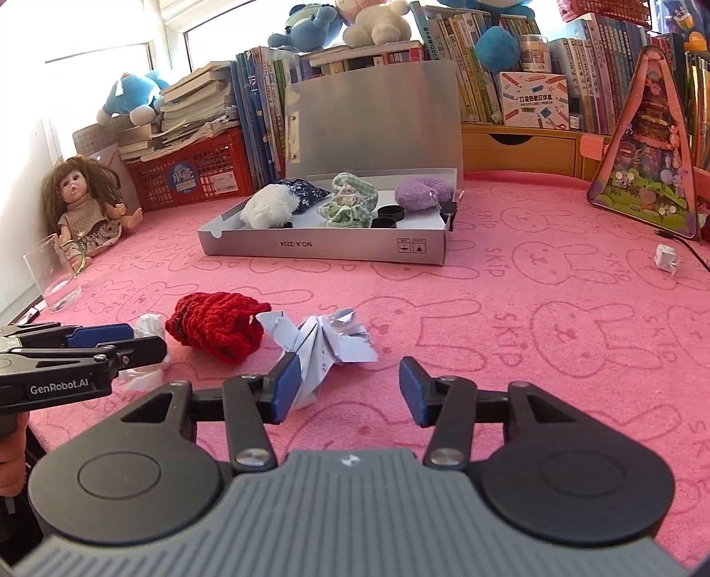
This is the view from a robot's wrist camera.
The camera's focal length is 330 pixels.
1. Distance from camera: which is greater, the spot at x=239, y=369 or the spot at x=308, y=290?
The spot at x=308, y=290.
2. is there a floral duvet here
No.
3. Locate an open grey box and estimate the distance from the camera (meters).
x=323, y=248, 0.332 m
